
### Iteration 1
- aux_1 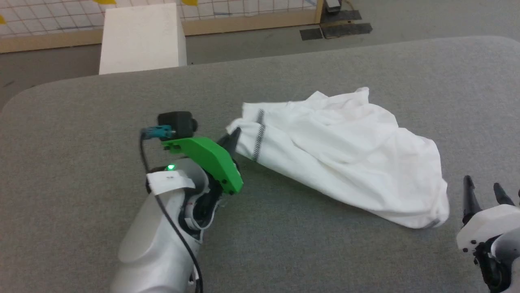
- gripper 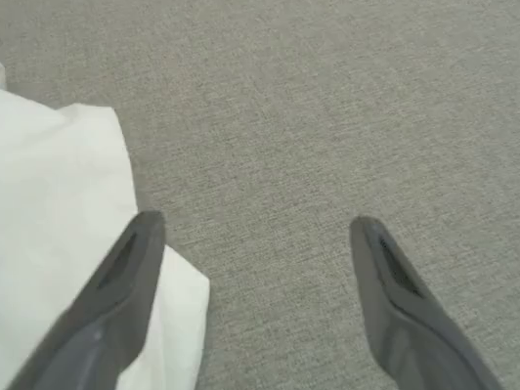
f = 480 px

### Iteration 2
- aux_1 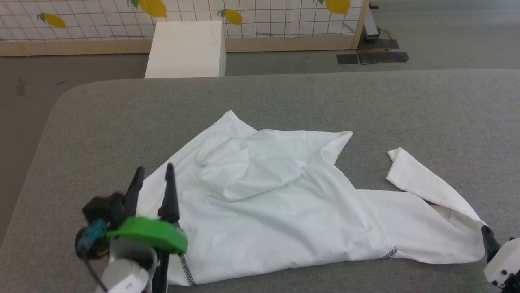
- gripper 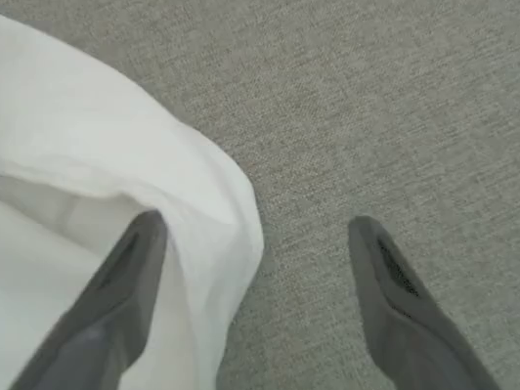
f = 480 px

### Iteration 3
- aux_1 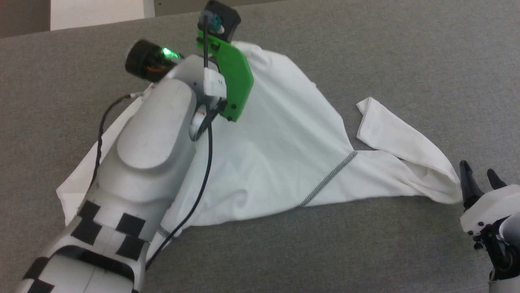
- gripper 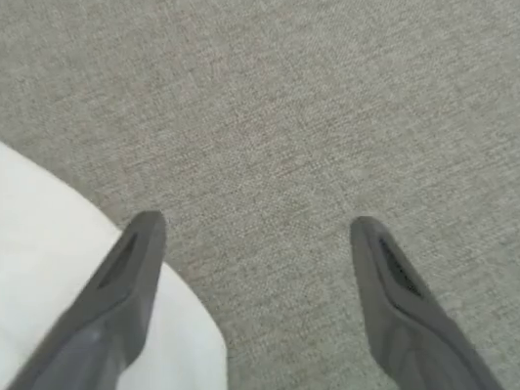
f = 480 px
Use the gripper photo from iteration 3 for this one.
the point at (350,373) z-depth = 11.9 centimetres
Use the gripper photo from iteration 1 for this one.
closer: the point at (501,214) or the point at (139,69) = The point at (501,214)
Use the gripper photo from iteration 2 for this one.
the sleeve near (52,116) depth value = 14.6 centimetres
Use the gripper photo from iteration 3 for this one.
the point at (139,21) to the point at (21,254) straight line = 8.7 centimetres
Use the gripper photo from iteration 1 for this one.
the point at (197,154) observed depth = 21.3 centimetres
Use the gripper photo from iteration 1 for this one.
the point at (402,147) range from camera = 21.4 centimetres
